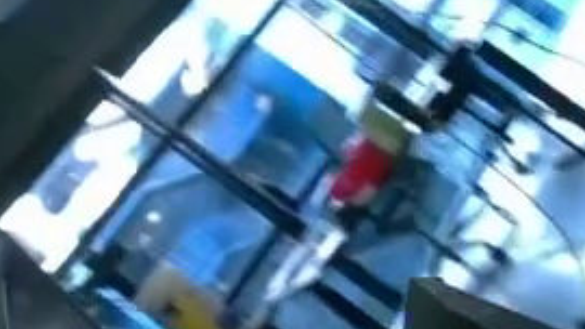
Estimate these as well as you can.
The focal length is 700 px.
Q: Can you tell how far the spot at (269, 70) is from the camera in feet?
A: 12.9 feet
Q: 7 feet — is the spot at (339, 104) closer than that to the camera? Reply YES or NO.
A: NO
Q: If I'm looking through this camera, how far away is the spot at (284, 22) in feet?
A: 13.3 feet
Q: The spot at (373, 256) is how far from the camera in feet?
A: 11.0 feet
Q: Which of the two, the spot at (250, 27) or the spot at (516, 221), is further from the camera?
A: the spot at (250, 27)
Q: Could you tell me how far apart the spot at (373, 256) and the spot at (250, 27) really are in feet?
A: 4.9 feet
